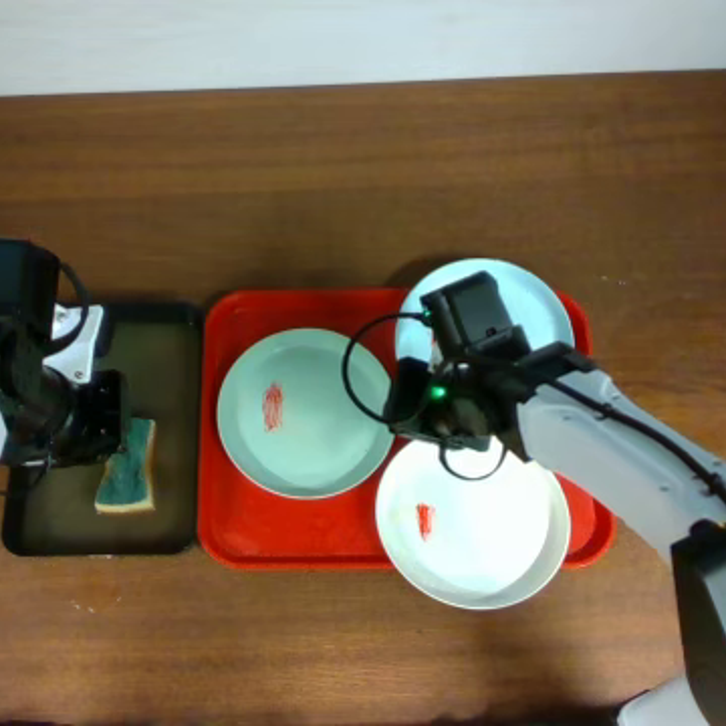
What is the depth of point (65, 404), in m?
0.650
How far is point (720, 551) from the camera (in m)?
0.448
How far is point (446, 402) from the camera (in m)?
0.770
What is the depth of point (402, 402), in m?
0.806
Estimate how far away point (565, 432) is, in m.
0.588
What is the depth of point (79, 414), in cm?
67.2
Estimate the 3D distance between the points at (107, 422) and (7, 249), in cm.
15.3
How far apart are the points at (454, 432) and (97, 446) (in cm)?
30.1
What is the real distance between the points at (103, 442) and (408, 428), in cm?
26.9
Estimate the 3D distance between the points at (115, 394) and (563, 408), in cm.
32.2
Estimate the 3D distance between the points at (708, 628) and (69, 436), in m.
0.435
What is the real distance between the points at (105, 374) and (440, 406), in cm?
27.9
